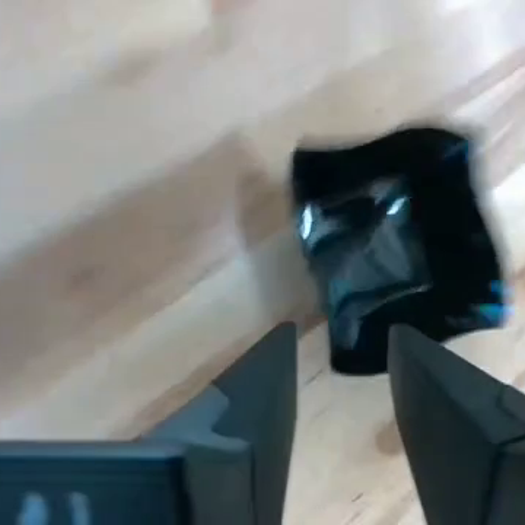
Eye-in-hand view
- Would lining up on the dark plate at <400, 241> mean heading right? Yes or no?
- yes
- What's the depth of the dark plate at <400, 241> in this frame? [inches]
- I'd estimate 6.8 inches.
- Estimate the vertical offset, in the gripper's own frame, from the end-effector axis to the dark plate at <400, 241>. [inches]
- 0.2 inches up.
